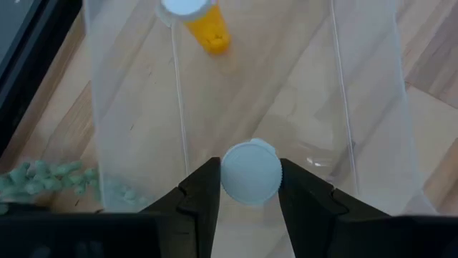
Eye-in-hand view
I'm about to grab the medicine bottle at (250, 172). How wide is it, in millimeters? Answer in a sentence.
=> The breadth of the medicine bottle at (250, 172) is about 25 mm.
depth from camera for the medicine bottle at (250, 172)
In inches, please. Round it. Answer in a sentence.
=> The camera sees the medicine bottle at (250, 172) at a depth of 4 in.
